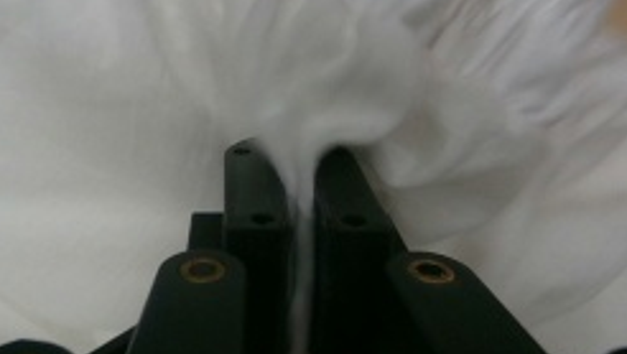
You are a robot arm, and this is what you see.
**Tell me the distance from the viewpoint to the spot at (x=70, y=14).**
14.4 cm, roughly.

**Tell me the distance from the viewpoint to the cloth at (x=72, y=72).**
14.1 cm, roughly.

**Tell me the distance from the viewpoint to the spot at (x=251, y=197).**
8.7 cm, roughly.

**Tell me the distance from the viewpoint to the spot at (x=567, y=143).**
15.5 cm, roughly.

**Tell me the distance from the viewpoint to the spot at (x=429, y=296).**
7.2 cm, roughly.

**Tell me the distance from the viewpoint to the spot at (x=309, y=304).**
8.7 cm, roughly.

